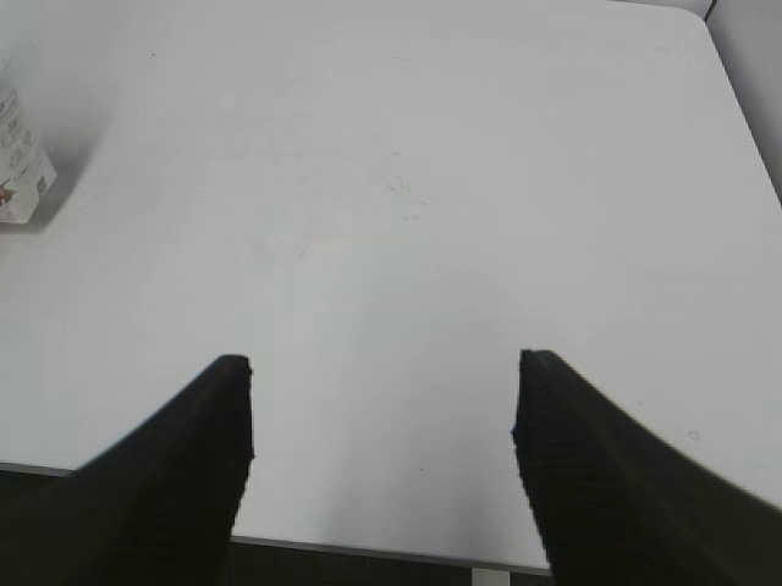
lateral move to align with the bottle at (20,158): left by 23 cm
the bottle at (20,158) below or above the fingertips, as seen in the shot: above
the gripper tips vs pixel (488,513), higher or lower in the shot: higher
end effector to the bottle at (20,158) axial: 29 cm
